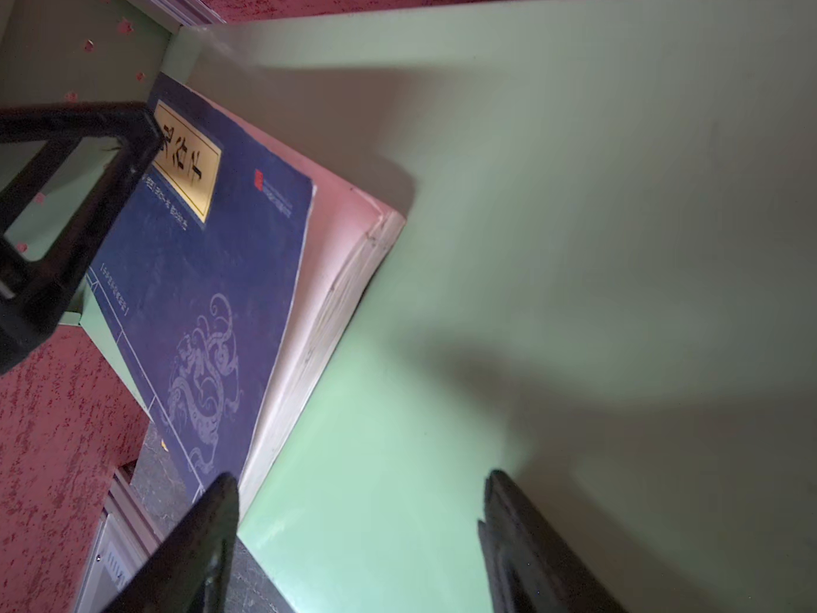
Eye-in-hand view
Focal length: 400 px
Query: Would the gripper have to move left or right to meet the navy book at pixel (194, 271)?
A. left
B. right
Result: A. left
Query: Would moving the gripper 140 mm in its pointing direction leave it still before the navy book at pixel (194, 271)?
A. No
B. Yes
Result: A. No
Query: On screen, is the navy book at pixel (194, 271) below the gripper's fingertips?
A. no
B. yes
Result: A. no
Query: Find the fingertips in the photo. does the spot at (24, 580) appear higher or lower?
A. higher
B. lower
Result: B. lower
